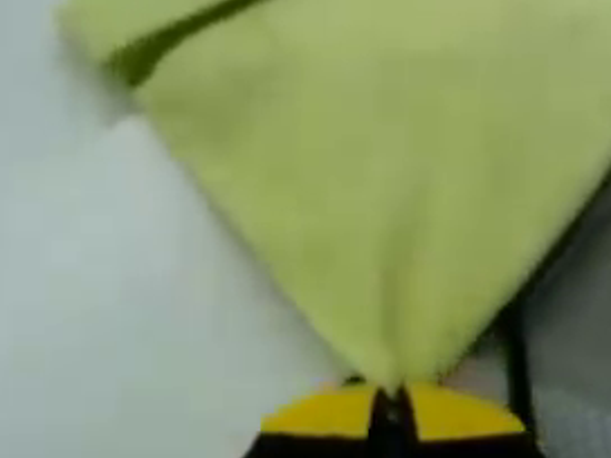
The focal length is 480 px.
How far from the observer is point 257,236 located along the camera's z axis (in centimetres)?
13.6

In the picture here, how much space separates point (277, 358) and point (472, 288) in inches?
2.36

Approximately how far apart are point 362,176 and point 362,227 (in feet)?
0.050

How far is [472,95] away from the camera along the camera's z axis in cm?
14.9

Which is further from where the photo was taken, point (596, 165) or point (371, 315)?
point (596, 165)

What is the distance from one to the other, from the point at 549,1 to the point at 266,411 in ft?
0.633

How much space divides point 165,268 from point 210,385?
3.5 centimetres

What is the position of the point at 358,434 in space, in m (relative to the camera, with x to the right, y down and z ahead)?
(0.009, 0.042, 0.091)

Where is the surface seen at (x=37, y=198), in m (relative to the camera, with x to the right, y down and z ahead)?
(-0.083, -0.007, 0.131)

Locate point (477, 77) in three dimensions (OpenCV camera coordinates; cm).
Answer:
(5.8, -5.2, 15.1)

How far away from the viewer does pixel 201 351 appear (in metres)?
0.130

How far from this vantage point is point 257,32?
0.145m

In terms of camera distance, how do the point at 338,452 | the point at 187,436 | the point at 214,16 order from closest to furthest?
the point at 338,452
the point at 187,436
the point at 214,16

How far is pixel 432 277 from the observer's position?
0.132 metres

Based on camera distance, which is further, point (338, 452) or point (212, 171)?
point (212, 171)

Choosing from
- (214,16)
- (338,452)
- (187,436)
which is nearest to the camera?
(338,452)

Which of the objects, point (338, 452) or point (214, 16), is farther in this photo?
point (214, 16)

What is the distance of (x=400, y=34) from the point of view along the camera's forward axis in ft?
0.496

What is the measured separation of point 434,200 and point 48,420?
133 mm

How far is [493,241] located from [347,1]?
9.6 centimetres

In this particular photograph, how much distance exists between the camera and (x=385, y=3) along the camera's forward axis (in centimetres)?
15.5

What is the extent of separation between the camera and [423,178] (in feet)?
0.455

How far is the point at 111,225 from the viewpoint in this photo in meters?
0.133
